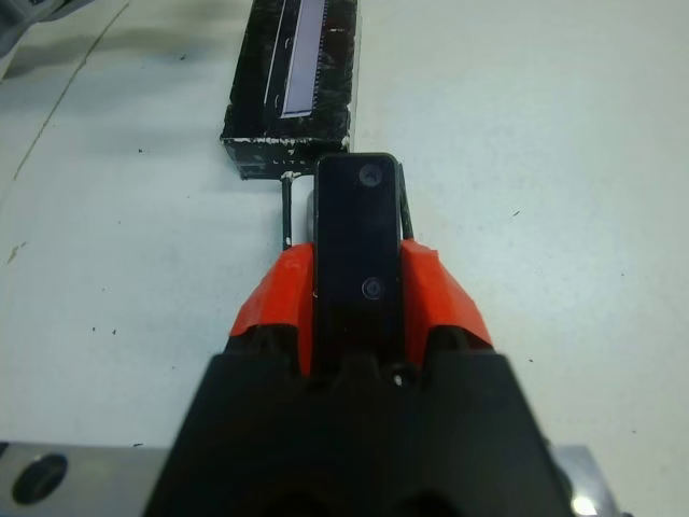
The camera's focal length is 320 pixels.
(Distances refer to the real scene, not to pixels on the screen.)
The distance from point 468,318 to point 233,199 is 12.3cm.
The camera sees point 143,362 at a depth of 12.9cm.
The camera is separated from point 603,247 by 14.0cm.
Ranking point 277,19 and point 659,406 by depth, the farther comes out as point 277,19.
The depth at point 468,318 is 7.9cm.
